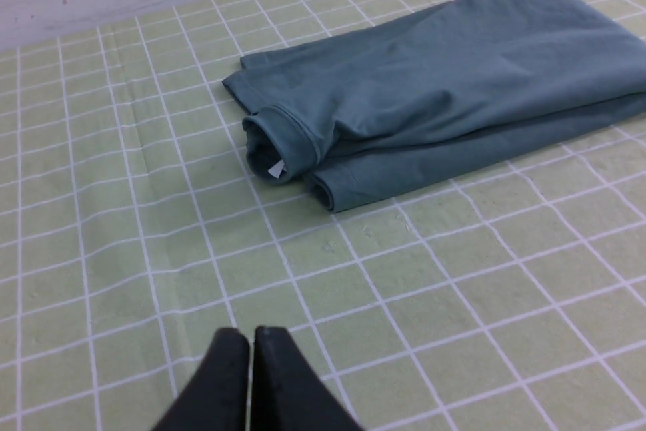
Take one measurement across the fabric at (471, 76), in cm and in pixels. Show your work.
Actual size ≈ 33.6 cm
Endpoints: (247, 150), (620, 27)
Size in pixels = √((620 - 247)² + (150 - 27)²) = 393 px
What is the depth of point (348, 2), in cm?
68.7
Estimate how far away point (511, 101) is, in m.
0.457
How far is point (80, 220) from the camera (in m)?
0.483
